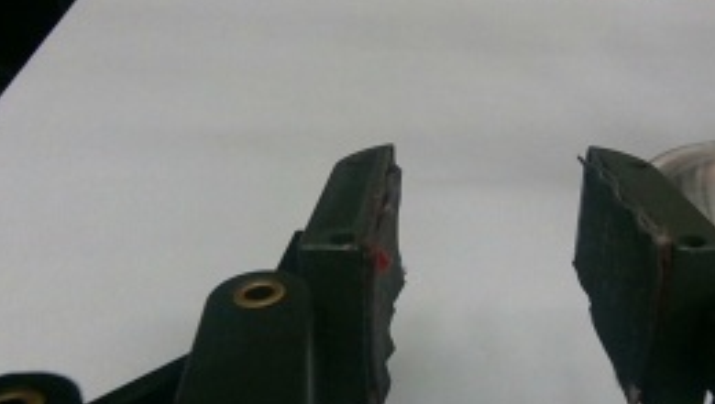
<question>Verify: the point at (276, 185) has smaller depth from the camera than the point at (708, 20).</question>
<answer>Yes</answer>
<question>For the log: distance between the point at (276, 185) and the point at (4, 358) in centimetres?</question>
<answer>9 centimetres</answer>
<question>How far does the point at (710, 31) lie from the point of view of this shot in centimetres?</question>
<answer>33 centimetres</answer>
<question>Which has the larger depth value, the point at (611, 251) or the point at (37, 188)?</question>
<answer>The point at (37, 188)</answer>
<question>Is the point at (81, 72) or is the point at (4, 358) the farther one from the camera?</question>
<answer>The point at (81, 72)</answer>
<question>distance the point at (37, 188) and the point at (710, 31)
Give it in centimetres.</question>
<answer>35 centimetres</answer>
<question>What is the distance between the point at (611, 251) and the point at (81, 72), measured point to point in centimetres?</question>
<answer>25 centimetres</answer>
